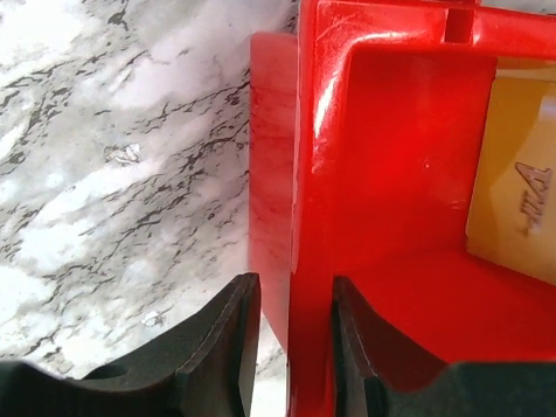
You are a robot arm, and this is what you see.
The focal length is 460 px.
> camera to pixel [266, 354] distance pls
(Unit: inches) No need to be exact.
8 inches.
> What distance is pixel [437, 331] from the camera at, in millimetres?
170 millimetres.
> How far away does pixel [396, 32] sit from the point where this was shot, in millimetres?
94 millimetres.
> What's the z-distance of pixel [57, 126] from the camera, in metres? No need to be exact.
0.15 metres.
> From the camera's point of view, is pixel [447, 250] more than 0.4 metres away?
No.
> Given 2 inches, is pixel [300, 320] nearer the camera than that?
No.
